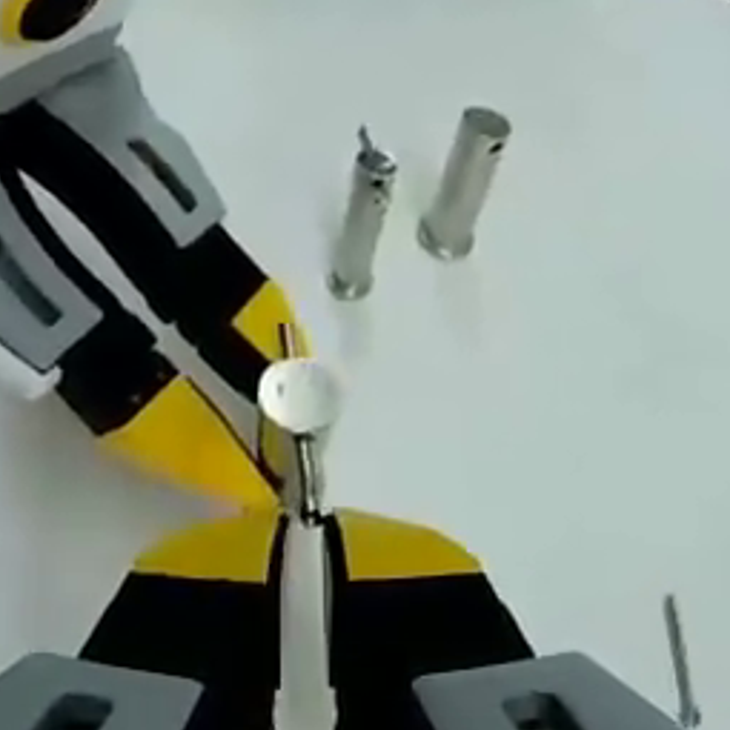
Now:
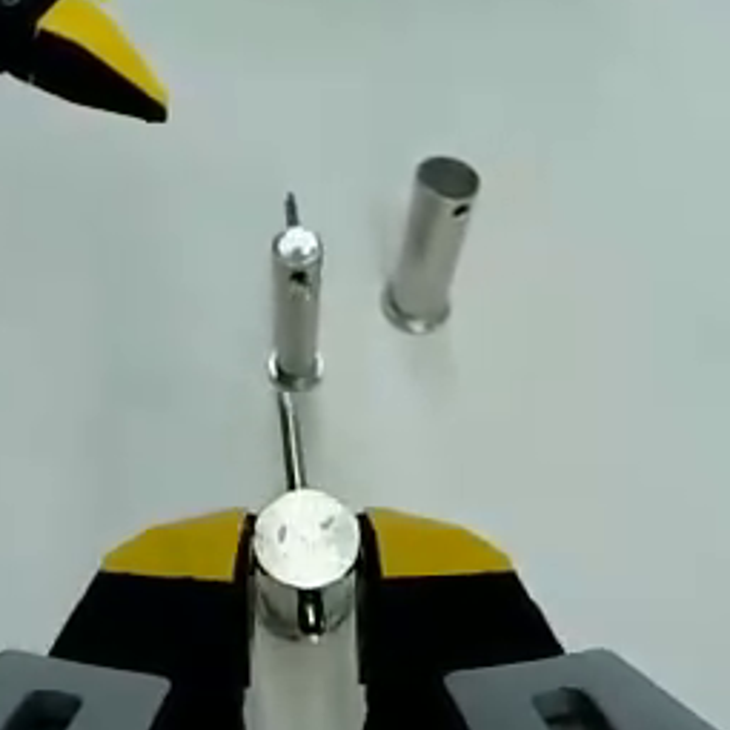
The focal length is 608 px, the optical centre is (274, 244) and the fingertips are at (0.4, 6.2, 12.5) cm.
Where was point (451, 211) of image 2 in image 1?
[488, 148]
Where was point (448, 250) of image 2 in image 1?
[480, 184]
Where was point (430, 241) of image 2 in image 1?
[468, 173]
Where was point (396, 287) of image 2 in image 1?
[432, 217]
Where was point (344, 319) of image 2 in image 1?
[387, 242]
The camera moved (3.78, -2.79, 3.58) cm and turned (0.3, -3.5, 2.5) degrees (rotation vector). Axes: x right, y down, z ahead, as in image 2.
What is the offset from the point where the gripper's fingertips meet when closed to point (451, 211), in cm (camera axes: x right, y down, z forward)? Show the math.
In image 1: (488, 148)
Lens distortion: too large to triangulate
Depth by eye ≈ 17.0 cm
Right of the camera ≈ 5.1 cm
Down from the camera ≈ -1.0 cm
Offset = (right, down, depth) - fingertips = (5.1, -1.0, 17.0) - (0.4, 6.2, 12.5) = (4.7, -7.2, 4.5) cm
Would closing now pinch that exact spot? no
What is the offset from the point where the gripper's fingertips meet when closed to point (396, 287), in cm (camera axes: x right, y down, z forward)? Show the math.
In image 1: (432, 217)
Lens distortion: small
With the camera's turn undone = (432, 217) rotated by (-0.3, 3.5, -2.5) degrees = (471, 212)
Disparity in x = 471 - 396 = 75 px
Pixels from centre = 471 - 274 = 197 px
Depth = (focal length · move right - pixels from centre · move ahead) / disparity = (608 · 3.78 - 197 · 3.58) / 75 = (2298.24 - 705.26) / 75 = 1592.98 / 75 = 21.2 cm
Right of the camera = (x - centre x) · depth / focal length = (396 - 274) · 21.2 / 608 = 4.3 cm
Down from the camera = (y - centre y) · depth / focal length = (287 - 244) · 21.2 / 608 = 1.5 cm
Offset = (right, down, depth) - fingertips = (4.3, 1.5, 21.2) - (0.4, 6.2, 12.5) = (3.9, -4.7, 8.7) cm
Would closing now pinch that exact spot? no
